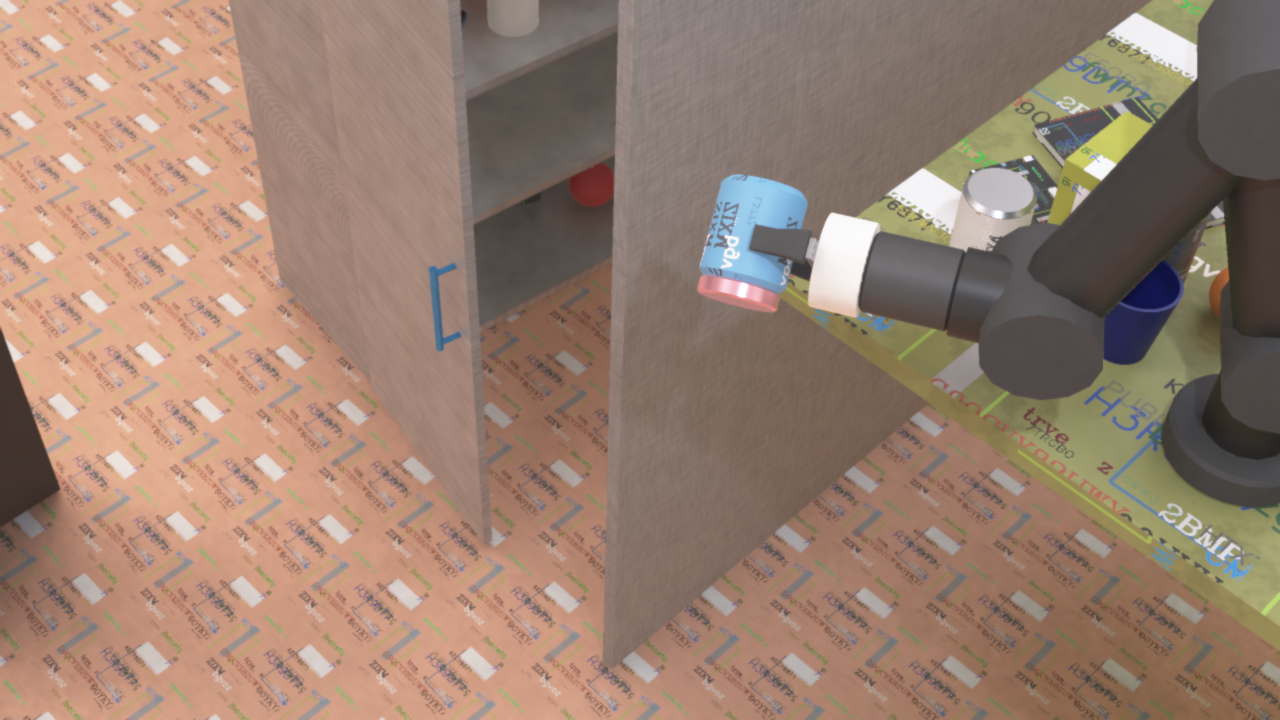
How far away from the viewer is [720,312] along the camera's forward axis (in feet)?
6.564

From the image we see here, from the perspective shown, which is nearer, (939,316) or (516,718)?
(939,316)

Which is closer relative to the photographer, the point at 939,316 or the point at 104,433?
the point at 939,316

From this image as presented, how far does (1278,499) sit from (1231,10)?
45.1 cm

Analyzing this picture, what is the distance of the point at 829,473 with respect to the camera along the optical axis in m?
2.569

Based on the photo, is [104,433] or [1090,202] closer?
[1090,202]

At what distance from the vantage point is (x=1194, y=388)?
4.851ft

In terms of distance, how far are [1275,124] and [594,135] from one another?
1.664m

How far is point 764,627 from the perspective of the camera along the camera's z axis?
2428 mm

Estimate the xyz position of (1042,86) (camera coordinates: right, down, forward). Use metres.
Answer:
(0.428, -0.291, 1.804)

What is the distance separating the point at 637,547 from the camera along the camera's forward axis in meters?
2.205

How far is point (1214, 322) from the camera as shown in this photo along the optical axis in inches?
62.23

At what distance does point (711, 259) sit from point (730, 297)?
0.116 feet

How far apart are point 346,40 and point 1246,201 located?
122.4 centimetres

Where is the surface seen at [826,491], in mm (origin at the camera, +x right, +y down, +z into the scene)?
(285, 201, 2594)

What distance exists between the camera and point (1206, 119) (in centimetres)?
116.7

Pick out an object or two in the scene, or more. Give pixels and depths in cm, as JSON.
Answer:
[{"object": "jar", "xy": [733, 237], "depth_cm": 138.4}]

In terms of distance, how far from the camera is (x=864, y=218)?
5.448 ft
